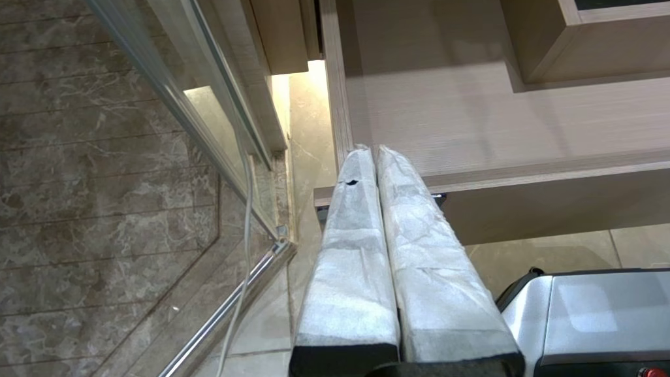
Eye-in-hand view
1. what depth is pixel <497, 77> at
About 22.5 in.
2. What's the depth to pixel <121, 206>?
Roughly 30.1 in.
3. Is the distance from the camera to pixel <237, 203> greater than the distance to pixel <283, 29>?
Yep
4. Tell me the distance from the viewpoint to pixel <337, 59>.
It's 17.3 in away.
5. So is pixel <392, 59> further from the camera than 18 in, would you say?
Yep
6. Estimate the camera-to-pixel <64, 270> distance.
Pixel <64, 270> sits about 28.4 in away.
